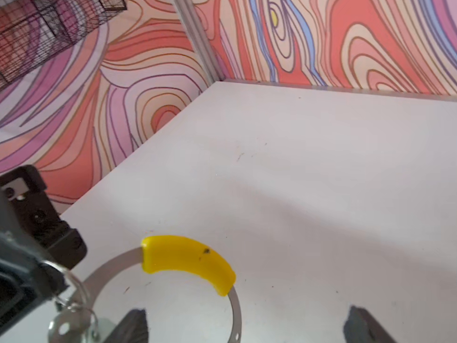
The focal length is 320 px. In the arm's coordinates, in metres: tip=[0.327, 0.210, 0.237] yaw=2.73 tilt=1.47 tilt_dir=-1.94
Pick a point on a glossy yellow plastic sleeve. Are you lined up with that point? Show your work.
Glossy yellow plastic sleeve: at (177, 245)
Going straight down, the gripper lands: below the picture
Error right in the picture: about -0.050 m
Error up in the picture: about 0.069 m
Picture right, in the arm's axes = (cos(yaw), sin(yaw)) = (cos(2.73), sin(2.73)) = (-0.916, 0.400)
Picture up, in the arm's axes = (-sin(yaw), cos(yaw)) = (-0.400, -0.916)
Move = error right * picture right + error up * picture up = -0.050 * (-0.916, 0.400) + 0.069 * (-0.400, -0.916) = (0.018, -0.083) m
Goal = tip + move = (0.327, 0.210) + (0.018, -0.083) = (0.345, 0.127) m
Length of the move = sqrt(0.018^2 + (-0.083)^2) = 0.085 m
Lined up (within 0.02 m)? 0.085 >= 0.02, so no
